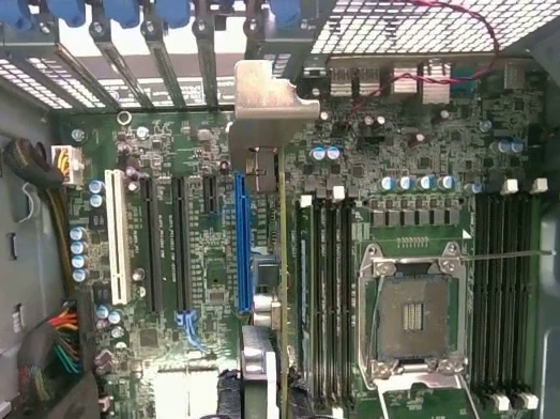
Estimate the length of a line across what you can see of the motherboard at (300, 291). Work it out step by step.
Real size ≈ 30.4 cm
Edges: (95, 310), (537, 271)
Size in pixels = √((537 - 95)² + (310 - 271)²) = 444 px
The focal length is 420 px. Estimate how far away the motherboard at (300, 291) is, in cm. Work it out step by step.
Distance = focal length × real size / size in pixels = 420 × 30.4 / 444 = 28.8 cm
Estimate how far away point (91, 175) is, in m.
0.275
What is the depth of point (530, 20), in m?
0.202
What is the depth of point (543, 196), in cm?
28.4
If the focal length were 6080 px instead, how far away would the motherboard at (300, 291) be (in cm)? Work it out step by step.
Distance = focal length × real size / size in pixels = 6080 × 30.4 / 444 = 416.3 cm
